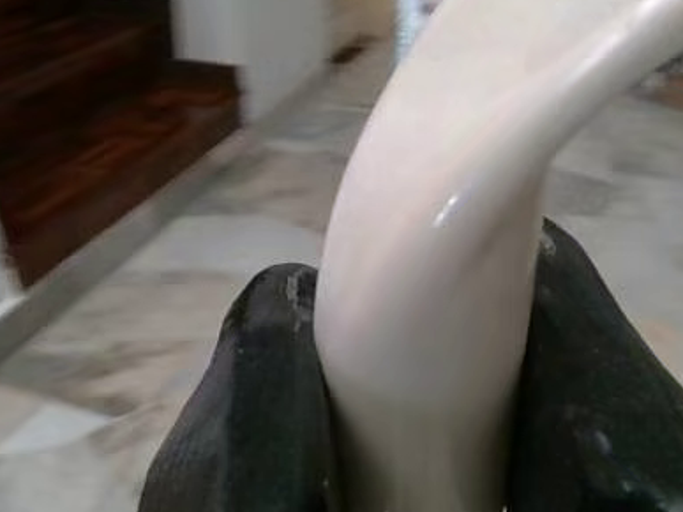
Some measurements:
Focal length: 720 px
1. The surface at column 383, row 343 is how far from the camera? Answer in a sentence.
The distance between the lens and the surface at column 383, row 343 is 6.1 centimeters.
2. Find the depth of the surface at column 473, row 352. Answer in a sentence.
Judging by eye, the surface at column 473, row 352 is 6.1 centimeters from the camera.
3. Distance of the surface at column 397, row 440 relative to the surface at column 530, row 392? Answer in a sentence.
Measured in 3D, the distance from the surface at column 530, row 392 to the surface at column 397, row 440 is 1.4 centimeters.
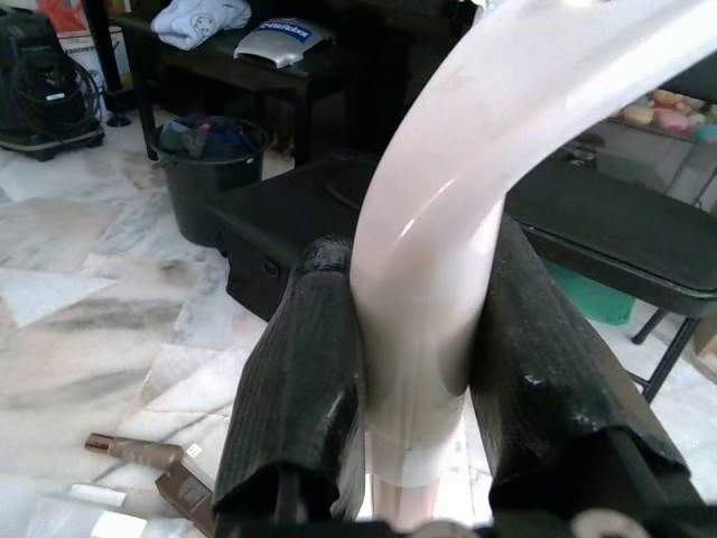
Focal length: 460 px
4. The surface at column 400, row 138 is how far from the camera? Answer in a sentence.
The distance between the lens and the surface at column 400, row 138 is 6.2 centimeters.
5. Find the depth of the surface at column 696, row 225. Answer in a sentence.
Judging by eye, the surface at column 696, row 225 is 83.6 centimeters from the camera.
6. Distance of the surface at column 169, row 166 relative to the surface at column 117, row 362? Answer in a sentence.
Measured in 3D, the distance from the surface at column 117, row 362 to the surface at column 169, row 166 is 46.8 centimeters.
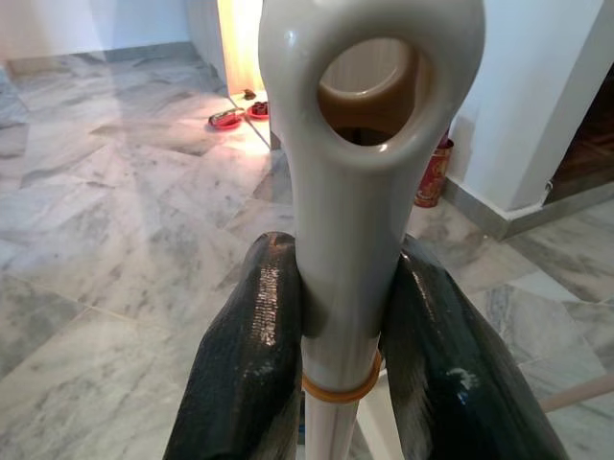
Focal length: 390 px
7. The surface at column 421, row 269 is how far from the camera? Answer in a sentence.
The distance between the lens and the surface at column 421, row 269 is 7.6 centimeters.
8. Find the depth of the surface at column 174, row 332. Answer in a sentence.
Judging by eye, the surface at column 174, row 332 is 96.2 centimeters from the camera.
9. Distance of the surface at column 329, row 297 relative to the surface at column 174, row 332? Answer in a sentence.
Measured in 3D, the distance from the surface at column 174, row 332 to the surface at column 329, row 297 is 98.0 centimeters.
